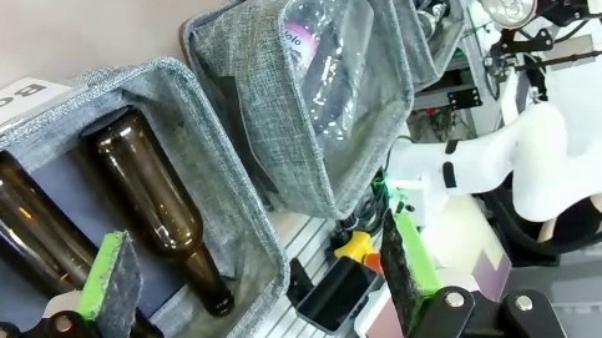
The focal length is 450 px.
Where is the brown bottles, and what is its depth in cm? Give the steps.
Position in the image: (141, 202)
Edge pixels: (142, 232), (193, 202)
Span in the image = √((193 − 142)² + (232 − 202)²) = 59 px
Actual span ≈ 4.7 cm
Depth = focal length × actual span / span in the image = 450 × 4.7 / 59 = 35.8 cm
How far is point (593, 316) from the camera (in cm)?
225.9
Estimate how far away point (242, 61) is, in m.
0.386
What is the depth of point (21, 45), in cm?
31.7
